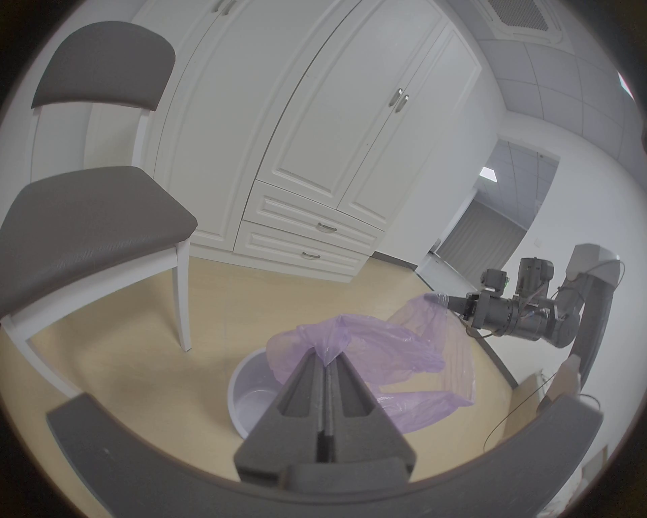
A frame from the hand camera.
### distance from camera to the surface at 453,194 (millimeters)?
about 1797 mm

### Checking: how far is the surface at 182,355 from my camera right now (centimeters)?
about 39.6 cm

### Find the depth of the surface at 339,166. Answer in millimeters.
about 703 mm

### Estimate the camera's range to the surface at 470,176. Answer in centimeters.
about 169.7 cm

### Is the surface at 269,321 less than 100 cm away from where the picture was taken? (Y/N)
Y

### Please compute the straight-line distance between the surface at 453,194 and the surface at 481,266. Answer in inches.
about 184.4 in

